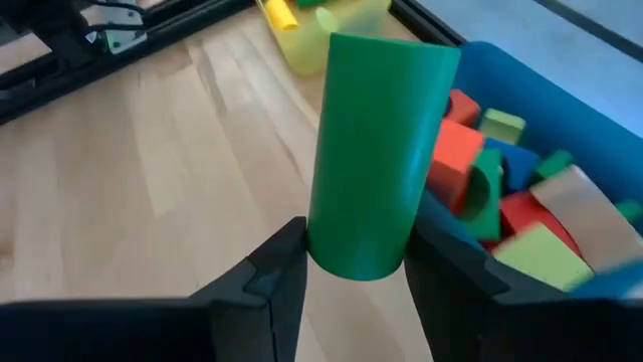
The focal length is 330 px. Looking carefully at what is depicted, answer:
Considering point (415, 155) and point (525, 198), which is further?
point (525, 198)

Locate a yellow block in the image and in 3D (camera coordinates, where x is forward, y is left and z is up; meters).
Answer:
(276, 15), at (0.382, 0.051, 0.192)

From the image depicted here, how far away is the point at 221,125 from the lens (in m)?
0.35

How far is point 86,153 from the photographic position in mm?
371

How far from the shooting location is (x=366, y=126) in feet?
0.25

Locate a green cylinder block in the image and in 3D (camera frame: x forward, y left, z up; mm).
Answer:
(377, 151), at (78, -14, 7)

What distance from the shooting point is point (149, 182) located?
33.4cm

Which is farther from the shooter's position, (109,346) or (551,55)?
(551,55)

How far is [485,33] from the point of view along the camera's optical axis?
1.46m

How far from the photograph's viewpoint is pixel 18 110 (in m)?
0.42

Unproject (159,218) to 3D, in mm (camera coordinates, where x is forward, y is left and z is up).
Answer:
(311, 155, -38)

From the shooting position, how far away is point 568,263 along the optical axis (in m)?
0.15

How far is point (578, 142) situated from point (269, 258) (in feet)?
0.82

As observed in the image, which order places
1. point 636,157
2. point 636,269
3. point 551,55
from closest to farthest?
point 636,269, point 636,157, point 551,55

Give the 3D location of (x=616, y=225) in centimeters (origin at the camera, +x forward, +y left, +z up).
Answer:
(18.8, -17.4, -2.8)

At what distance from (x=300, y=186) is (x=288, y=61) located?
14.4cm

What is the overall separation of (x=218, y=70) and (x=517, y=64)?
0.32m

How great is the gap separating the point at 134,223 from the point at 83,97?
0.23 metres

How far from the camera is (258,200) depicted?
302 millimetres
